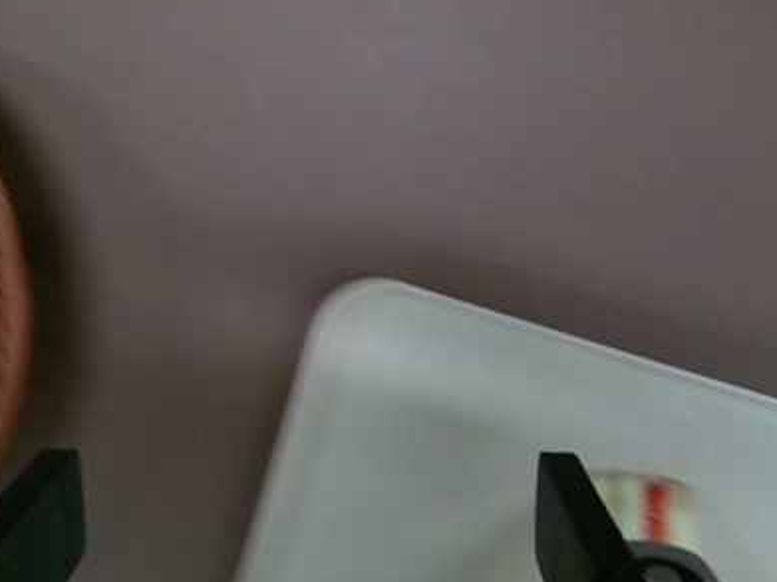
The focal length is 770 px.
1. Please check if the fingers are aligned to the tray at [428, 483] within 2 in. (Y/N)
N
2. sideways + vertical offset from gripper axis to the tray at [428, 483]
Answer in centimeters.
right 4.0; down 11.5
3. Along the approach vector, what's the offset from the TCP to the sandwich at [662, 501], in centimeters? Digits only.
18.2
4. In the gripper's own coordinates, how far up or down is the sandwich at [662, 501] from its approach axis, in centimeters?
down 11.5
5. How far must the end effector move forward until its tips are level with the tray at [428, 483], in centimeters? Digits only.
19.9
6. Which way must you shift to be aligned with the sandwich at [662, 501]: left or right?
right
